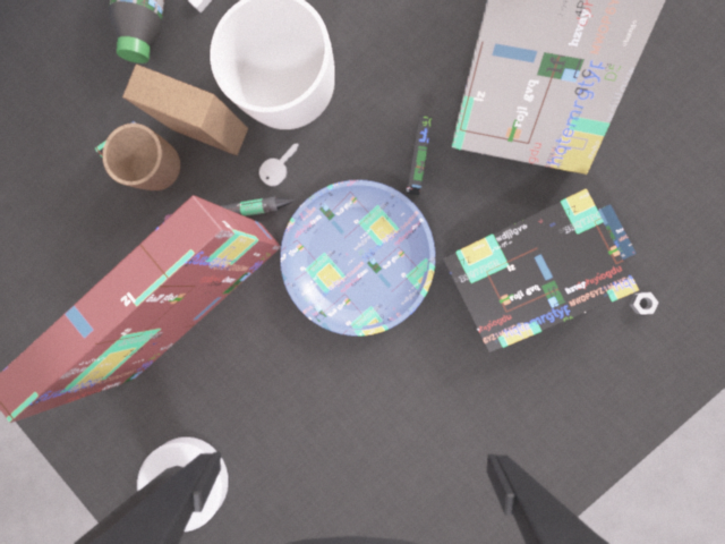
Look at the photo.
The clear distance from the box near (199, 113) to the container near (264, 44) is 8 millimeters.
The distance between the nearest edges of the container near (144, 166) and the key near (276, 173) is 88 millimeters.
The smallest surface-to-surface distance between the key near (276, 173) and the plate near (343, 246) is 41 millimeters.
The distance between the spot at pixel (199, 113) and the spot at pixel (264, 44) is 137 millimeters.
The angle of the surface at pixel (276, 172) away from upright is 90 degrees.
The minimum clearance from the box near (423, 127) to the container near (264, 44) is 93 millimeters.
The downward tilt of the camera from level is 84 degrees.
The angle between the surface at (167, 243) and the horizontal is 0 degrees.
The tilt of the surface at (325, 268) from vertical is 90 degrees.
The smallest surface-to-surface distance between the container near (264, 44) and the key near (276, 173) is 17 millimeters.
